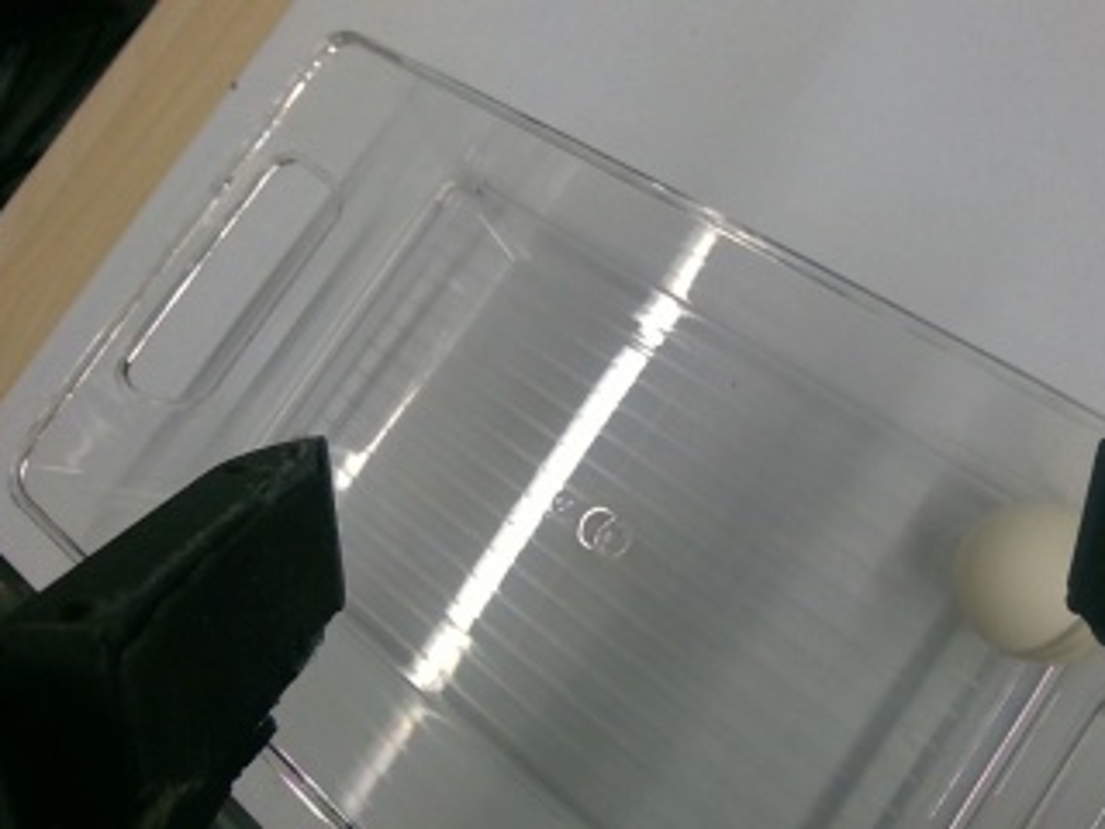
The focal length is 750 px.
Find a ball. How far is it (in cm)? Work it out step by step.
Position in the image: (1013, 578)
Edge pixels: (1013, 508), (1025, 653)
Span in pixels = sqrt((1025 - 1013)^2 + (653 - 508)^2) = 145 px
Actual span: about 3.5 cm
Distance from the camera = focal length * actual span / span in pixels = 750 * 3.5 / 145 = 18.1 cm
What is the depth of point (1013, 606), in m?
0.178
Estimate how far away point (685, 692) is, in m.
0.230
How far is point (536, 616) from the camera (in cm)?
24.5
